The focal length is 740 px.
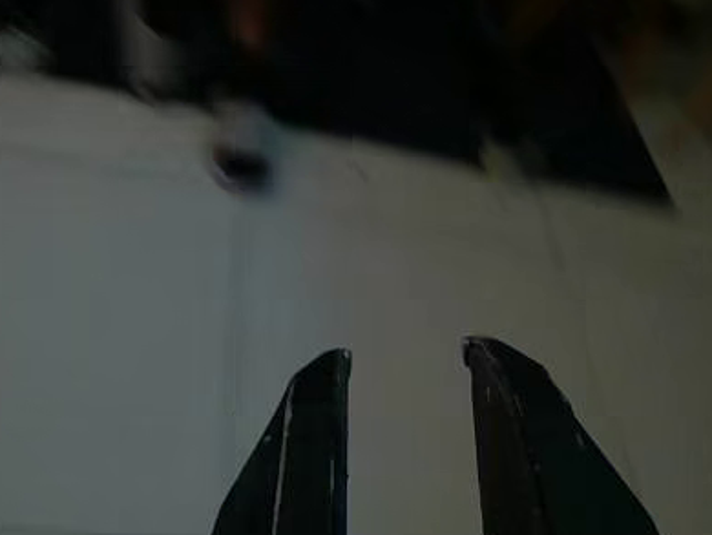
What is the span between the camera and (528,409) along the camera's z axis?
86mm

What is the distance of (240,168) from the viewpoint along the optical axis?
3.910 feet

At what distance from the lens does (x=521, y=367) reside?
0.090 metres

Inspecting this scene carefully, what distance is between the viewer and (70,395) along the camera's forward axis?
865 mm

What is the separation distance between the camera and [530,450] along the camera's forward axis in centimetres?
8.2

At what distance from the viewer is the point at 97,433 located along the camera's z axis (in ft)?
2.790

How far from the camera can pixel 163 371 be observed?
35.89 inches
